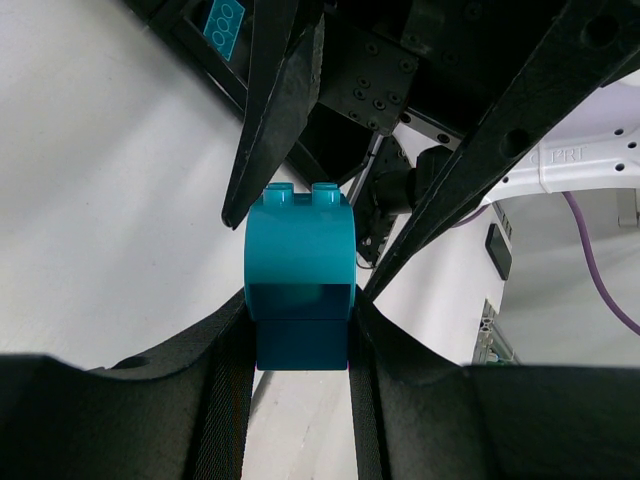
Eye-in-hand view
How distant is the cyan lego seen at x=222, y=25 from the spot at pixel x=314, y=270 in inches?
13.5 inches
Can you tell how far the spot at pixel x=595, y=250 is from the camera in inches?
41.0 inches
Find the distance between the cyan lego seen at x=222, y=25 and the camera. (in inches)
14.3 inches
For this image, determine the depth of the spot at pixel x=314, y=270. (in inches)
4.2 inches
